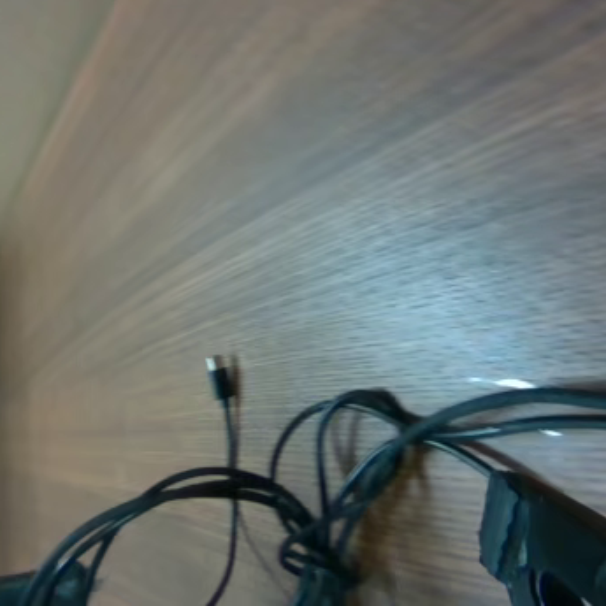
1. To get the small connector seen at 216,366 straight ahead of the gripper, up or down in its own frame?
down
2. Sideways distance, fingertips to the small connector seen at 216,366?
0.3 centimeters to the left
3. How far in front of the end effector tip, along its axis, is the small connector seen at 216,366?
19.4 centimeters
